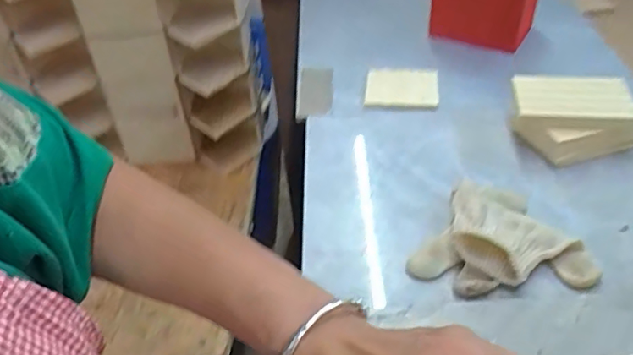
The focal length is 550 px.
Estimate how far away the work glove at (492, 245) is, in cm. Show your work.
Opposite edges: (452, 212), (602, 274)
Actual size ≈ 13.1 cm
Size in pixels = √((602 − 452)² + (274 − 212)²) = 162 px
Distance = focal length × actual size / size in pixels = 550 × 13.1 / 162 = 44.5 cm
